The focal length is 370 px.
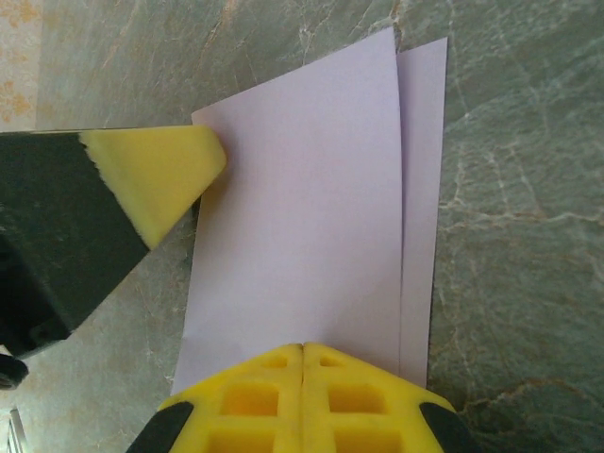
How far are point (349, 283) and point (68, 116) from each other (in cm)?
38.9

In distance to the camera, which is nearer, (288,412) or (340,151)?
(288,412)

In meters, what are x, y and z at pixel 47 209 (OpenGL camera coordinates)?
(-0.067, 0.004, -0.094)

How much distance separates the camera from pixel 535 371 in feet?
0.206

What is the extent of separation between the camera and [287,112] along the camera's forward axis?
4.42 inches

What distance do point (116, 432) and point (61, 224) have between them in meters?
0.176

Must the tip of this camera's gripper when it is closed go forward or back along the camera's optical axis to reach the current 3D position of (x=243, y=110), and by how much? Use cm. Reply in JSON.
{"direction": "forward", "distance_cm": 3.6}

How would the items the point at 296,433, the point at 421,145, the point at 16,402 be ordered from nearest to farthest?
the point at 296,433, the point at 421,145, the point at 16,402

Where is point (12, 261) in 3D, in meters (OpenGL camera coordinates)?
(-0.078, -0.010, -0.097)

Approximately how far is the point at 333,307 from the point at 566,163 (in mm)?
59

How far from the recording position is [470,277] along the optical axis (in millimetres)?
72

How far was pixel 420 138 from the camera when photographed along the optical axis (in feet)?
0.266

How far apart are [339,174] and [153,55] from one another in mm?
163

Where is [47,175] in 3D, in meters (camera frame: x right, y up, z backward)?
(-0.066, 0.012, -0.093)

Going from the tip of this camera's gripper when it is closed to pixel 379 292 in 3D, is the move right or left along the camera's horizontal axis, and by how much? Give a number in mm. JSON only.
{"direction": "right", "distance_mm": 17}

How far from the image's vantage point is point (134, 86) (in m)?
0.222

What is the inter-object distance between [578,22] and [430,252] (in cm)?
4.7

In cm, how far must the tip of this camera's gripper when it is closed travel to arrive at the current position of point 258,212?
4.9

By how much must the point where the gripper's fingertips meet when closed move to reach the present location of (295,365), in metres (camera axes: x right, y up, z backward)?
(-0.002, 0.005, 0.015)

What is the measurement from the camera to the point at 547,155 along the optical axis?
63 mm

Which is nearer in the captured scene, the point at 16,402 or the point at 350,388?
the point at 350,388

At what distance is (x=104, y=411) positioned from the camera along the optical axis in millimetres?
232

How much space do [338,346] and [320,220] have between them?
0.033 metres

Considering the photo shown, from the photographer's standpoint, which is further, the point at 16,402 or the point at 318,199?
the point at 16,402

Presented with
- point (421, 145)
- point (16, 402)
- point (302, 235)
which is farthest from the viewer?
point (16, 402)

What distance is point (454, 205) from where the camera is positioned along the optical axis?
0.245 ft

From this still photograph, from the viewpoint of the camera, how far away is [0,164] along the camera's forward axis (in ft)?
0.294
